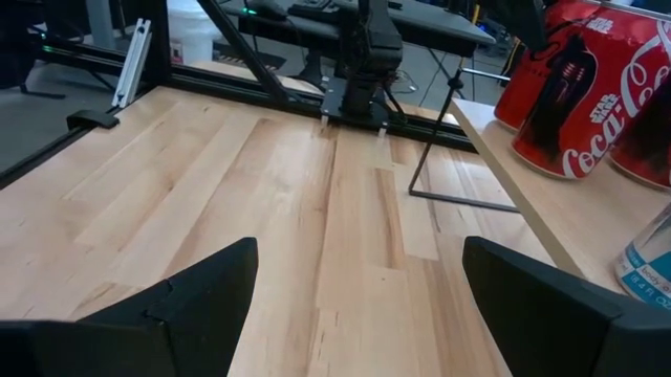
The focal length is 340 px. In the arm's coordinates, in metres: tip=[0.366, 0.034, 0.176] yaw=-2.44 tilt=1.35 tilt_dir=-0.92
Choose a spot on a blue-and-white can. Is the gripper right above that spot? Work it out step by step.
Blue-and-white can: pixel (652, 257)
Going straight down, the gripper lands: below the picture
Error right in the picture ≈ 0.157 m
Error up in the picture ≈ 0.043 m
Picture right, in the arm's axes = (cos(yaw), sin(yaw)) = (cos(-2.44), sin(-2.44)) = (-0.764, -0.645)
Picture up, in the arm's axes = (-sin(yaw), cos(yaw)) = (0.645, -0.764)
Move = error right · picture right + error up · picture up = 0.157 · (-0.764, -0.645) + 0.043 · (0.645, -0.764) = (-0.092, -0.134) m
Target = tip + move = (0.366, 0.034) + (-0.092, -0.134) = (0.274, -0.100) m
Length of the move = √((-0.092)² + (-0.134)²) = 0.163 m
Lined up (within 0.02 m)? 0.163 ≥ 0.02, so no
